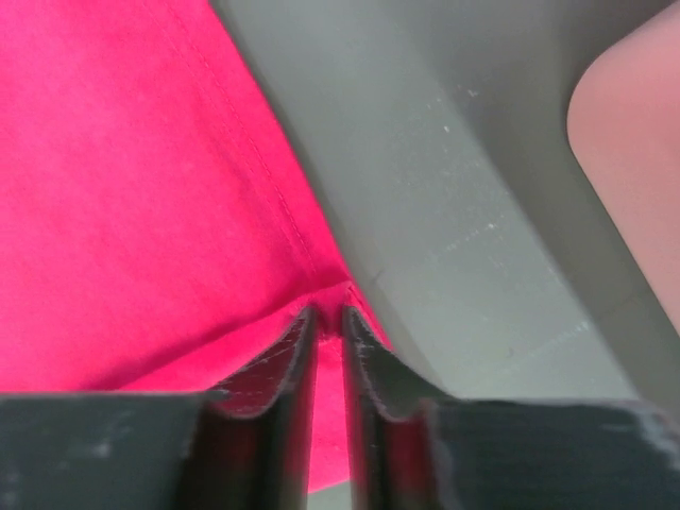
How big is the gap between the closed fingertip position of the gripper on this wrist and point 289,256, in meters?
0.031

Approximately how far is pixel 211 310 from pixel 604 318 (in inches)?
6.31

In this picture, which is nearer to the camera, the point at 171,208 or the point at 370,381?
the point at 370,381

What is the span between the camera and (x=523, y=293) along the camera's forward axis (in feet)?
0.545

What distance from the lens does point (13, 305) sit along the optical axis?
0.594 ft

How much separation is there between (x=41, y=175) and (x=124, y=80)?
0.053 meters

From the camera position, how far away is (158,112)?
0.155 metres

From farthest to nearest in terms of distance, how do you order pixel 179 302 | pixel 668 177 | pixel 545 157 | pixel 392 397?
1. pixel 179 302
2. pixel 545 157
3. pixel 668 177
4. pixel 392 397

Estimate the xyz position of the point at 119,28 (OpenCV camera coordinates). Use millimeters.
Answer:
(-79, -83, 147)

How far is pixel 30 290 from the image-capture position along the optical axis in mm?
178

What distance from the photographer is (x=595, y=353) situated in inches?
6.72

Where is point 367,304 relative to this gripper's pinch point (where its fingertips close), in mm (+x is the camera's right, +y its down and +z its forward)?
(15, -1, 23)

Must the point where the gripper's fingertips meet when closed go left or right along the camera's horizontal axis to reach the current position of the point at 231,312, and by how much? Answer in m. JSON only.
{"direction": "left", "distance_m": 0.042}

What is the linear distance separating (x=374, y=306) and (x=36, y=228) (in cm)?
14.4

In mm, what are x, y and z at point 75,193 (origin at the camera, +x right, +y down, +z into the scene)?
(-106, -26, 165)

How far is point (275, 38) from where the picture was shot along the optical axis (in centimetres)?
14.7

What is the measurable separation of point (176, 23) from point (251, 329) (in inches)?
4.63

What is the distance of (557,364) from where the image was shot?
0.173 meters

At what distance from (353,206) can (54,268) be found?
12.9cm

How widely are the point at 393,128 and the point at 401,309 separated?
0.072 meters

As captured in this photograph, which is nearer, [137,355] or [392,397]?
[392,397]

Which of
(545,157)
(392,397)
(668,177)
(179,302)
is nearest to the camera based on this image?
(392,397)

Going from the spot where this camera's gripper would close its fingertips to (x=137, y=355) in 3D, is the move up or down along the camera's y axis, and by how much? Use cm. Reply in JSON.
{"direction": "down", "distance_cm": 2.3}

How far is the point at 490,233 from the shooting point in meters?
0.161

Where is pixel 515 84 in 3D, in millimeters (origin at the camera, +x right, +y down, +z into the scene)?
(62, -61, 146)

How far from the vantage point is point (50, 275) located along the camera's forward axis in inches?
6.92
